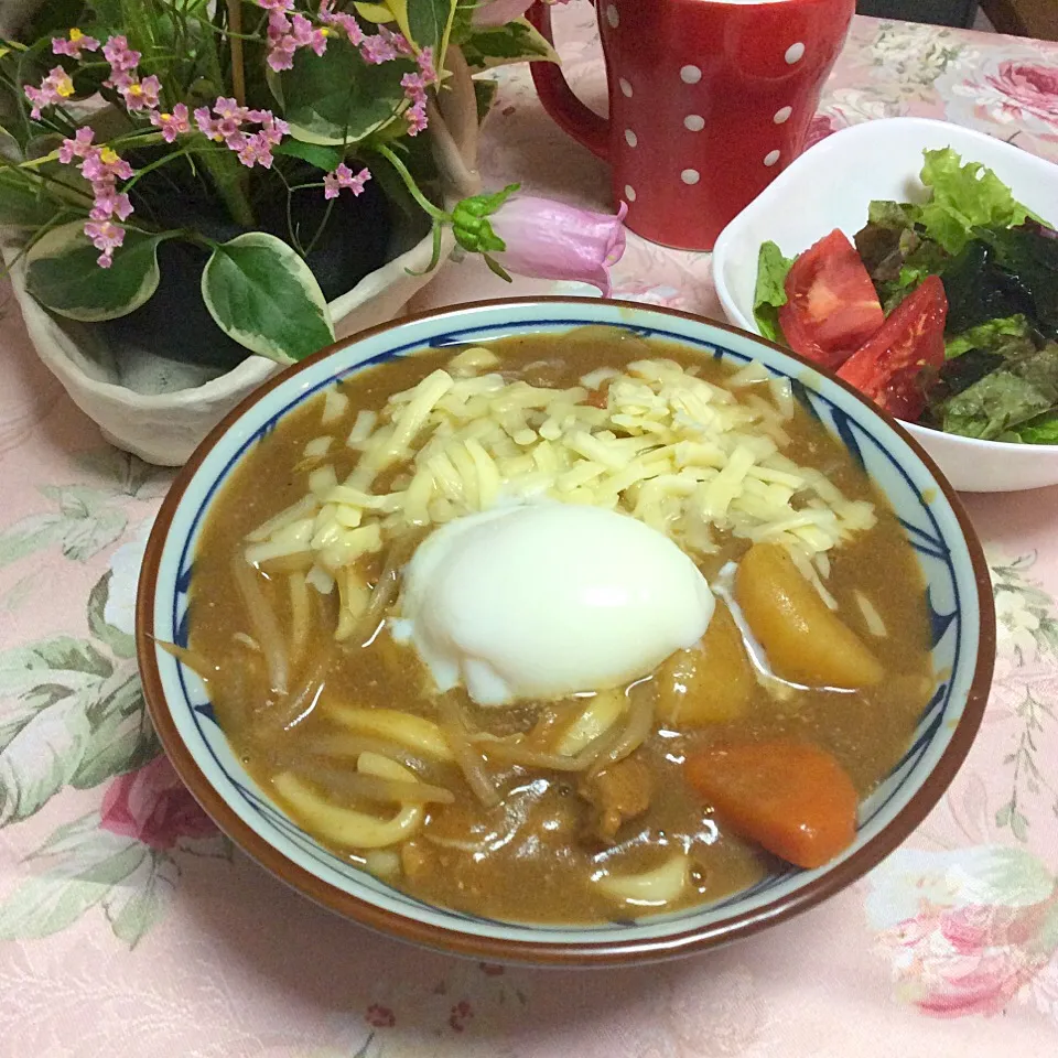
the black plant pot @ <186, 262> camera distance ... 394mm
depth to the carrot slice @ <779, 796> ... 299mm
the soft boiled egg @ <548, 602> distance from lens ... 325mm
